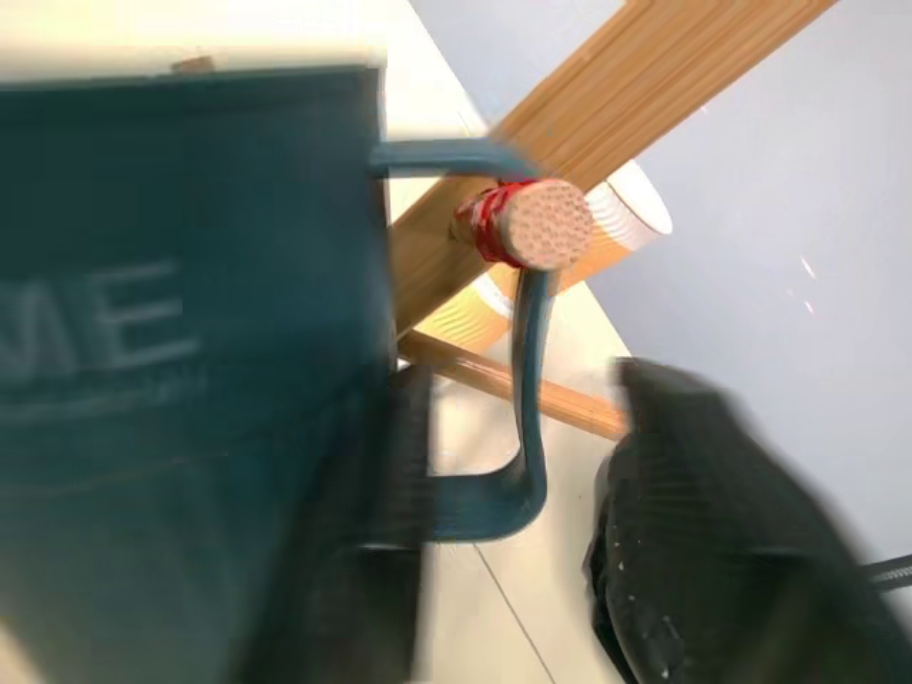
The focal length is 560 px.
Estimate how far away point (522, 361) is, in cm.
10.6
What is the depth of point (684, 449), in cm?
6.9
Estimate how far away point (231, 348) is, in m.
0.069
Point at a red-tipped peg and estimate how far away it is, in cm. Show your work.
Location: (537, 225)
Edge pixels: (523, 181), (523, 268)
Apparent span = 268 - 181 = 87 px
Actual span: about 1.2 cm
Distance = focal length * actual span / apparent span = 560 * 1.2 / 87 = 7.7 cm
